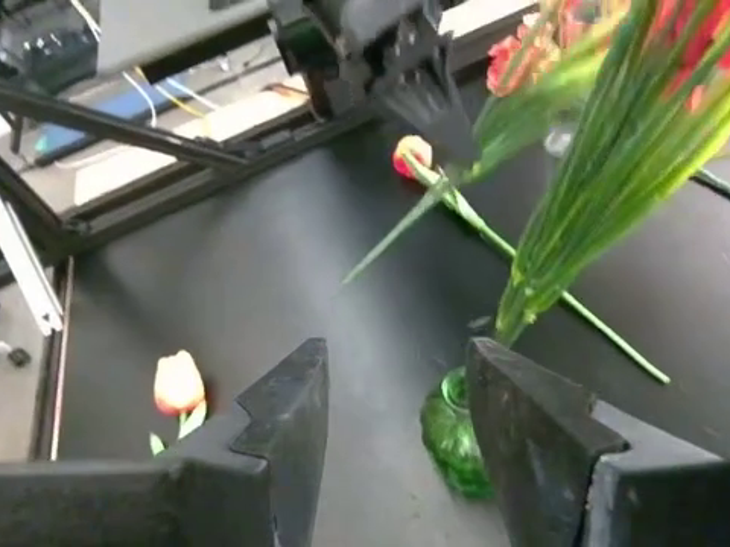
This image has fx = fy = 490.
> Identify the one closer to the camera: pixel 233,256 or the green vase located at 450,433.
the green vase located at 450,433
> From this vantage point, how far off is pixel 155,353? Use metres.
~0.436 metres
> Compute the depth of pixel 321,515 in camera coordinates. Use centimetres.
~31.2 centimetres
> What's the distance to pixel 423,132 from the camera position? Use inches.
~11.7 inches
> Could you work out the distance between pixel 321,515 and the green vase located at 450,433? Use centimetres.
~10.5 centimetres
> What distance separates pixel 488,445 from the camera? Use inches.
~3.6 inches
